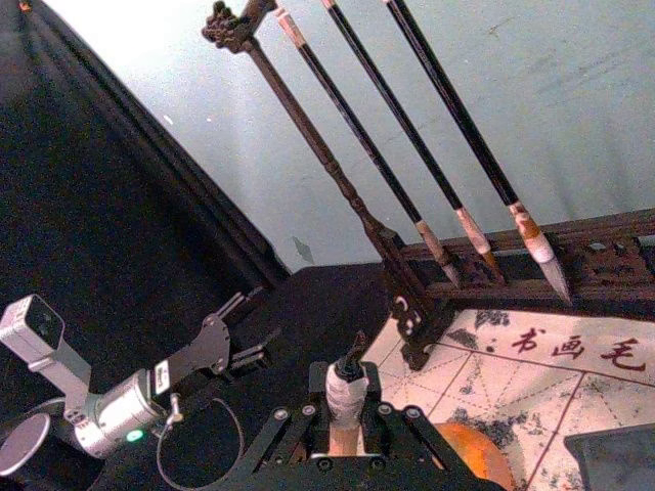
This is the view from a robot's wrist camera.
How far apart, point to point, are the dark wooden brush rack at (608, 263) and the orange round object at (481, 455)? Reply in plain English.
Roughly 0.140 meters.
